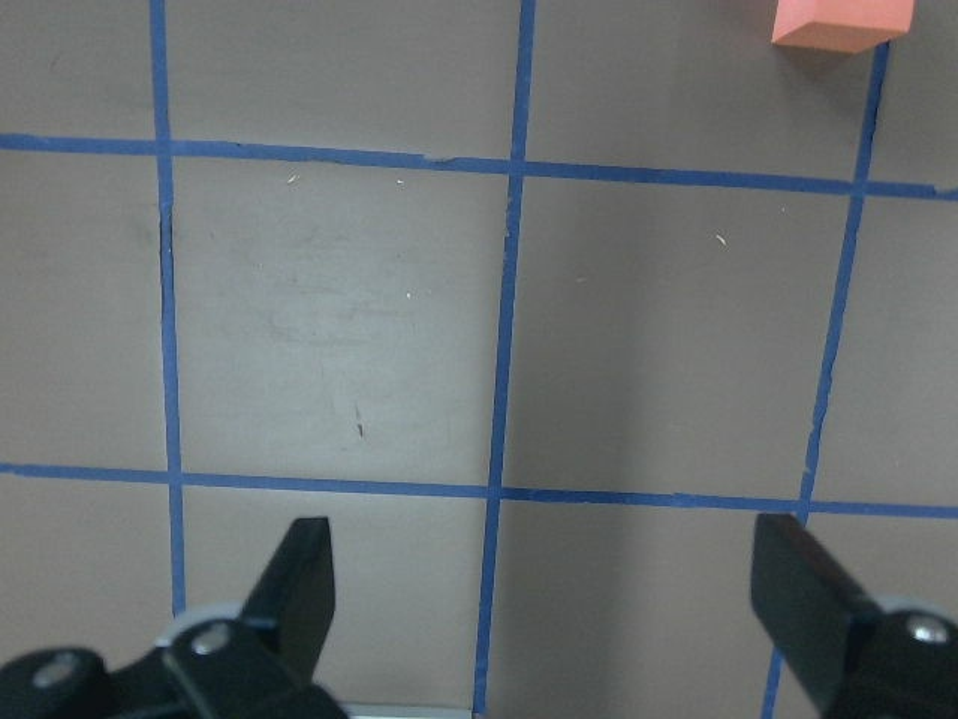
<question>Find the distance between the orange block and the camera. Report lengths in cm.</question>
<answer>around 40.8 cm</answer>
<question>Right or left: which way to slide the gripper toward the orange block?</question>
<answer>right</answer>
